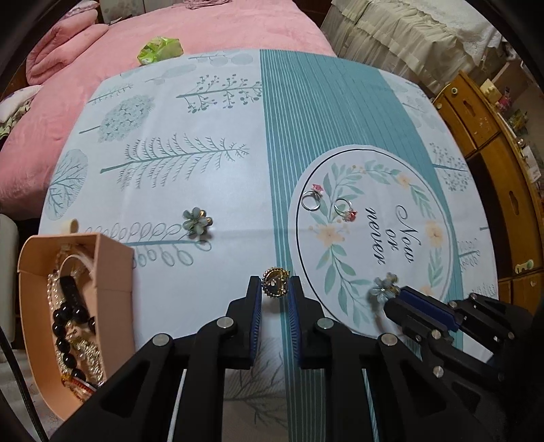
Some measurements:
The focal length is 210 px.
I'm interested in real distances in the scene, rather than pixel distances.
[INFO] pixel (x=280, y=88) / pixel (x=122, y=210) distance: 22.7 cm
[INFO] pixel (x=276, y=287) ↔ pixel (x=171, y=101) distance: 24.0 cm
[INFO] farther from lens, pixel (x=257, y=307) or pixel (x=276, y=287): pixel (x=276, y=287)
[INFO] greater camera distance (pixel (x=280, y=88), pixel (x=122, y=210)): pixel (x=280, y=88)
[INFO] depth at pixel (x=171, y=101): 19.8 cm
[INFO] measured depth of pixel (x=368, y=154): 20.1 cm
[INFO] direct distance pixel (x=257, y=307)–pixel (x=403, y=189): 19.8 cm
